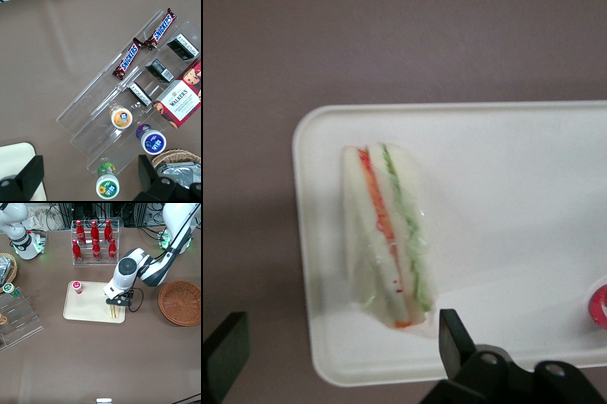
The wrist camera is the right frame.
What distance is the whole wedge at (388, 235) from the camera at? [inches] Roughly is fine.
10 in
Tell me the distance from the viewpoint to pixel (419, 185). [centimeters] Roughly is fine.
29 cm
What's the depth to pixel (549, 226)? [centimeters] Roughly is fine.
32 cm
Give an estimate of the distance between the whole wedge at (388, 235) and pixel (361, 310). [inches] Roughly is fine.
4 in
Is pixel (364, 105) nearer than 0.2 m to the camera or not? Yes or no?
no
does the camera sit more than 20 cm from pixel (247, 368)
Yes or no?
yes
